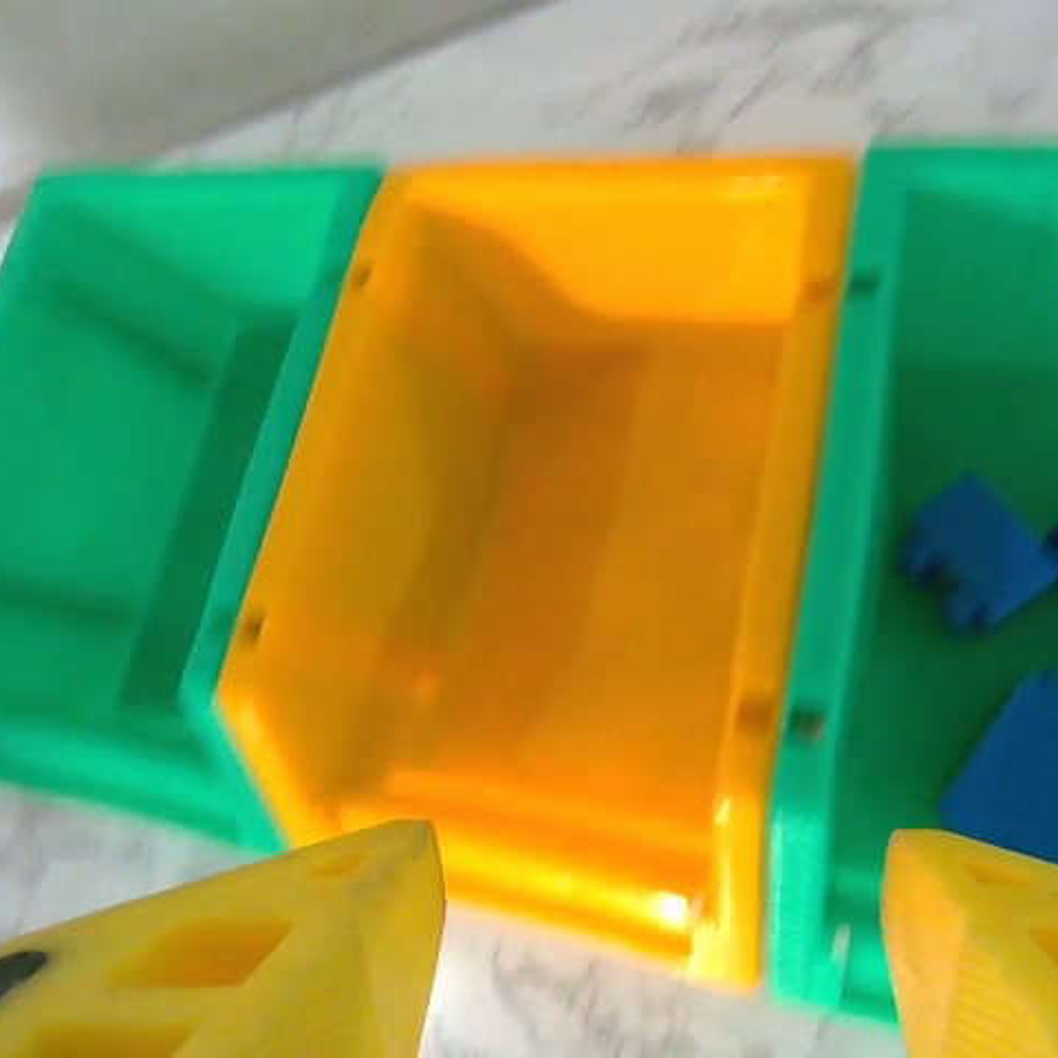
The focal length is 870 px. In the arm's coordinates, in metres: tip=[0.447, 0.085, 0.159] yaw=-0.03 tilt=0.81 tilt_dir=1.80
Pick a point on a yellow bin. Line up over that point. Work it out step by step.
Yellow bin: pixel (549, 508)
Going straight down, the gripper lands at: (766, 861)
Error right in the picture ≈ -0.073 m
Error up in the picture ≈ 0.101 m
Picture right, in the arm's axes = (cos(yaw), sin(yaw)) = (cos(-0.03), sin(-0.03)) = (1.000, -0.030)
Picture up, in the arm's axes = (-sin(yaw), cos(yaw)) = (0.030, 1.000)
Move = error right × picture right + error up × picture up = -0.073 × (1.000, -0.030) + 0.101 × (0.030, 1.000) = (-0.070, 0.103) m
Target = tip + move = (0.447, 0.085) + (-0.070, 0.103) = (0.377, 0.188) m
Length of the move = √((-0.070)² + 0.103²) = 0.125 m
Lined up to begin with (within 0.02 m)? 0.125 ≥ 0.02, so no
